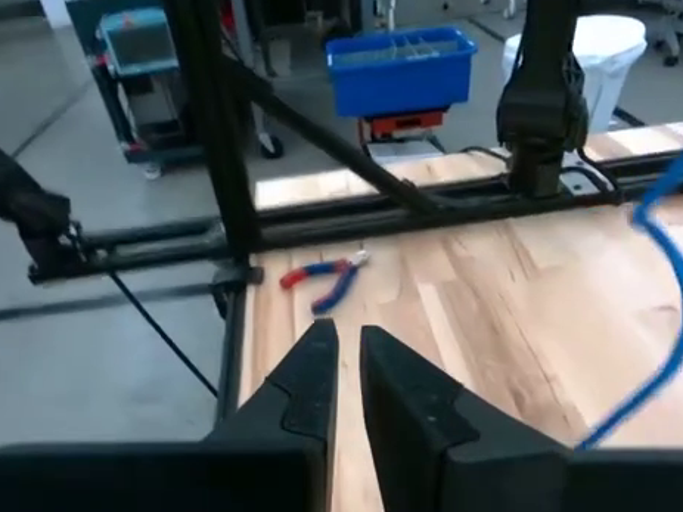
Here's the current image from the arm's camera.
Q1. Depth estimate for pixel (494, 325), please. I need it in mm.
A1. Approximately 457 mm.

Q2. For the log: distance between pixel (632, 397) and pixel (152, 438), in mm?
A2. Approximately 1169 mm.

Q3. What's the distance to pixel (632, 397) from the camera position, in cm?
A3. Approximately 38.0 cm.

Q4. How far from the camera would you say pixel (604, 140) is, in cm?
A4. Approximately 70.8 cm.

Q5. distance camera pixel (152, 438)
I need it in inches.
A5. Approximately 48.0 in.

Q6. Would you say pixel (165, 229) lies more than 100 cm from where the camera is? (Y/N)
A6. N.

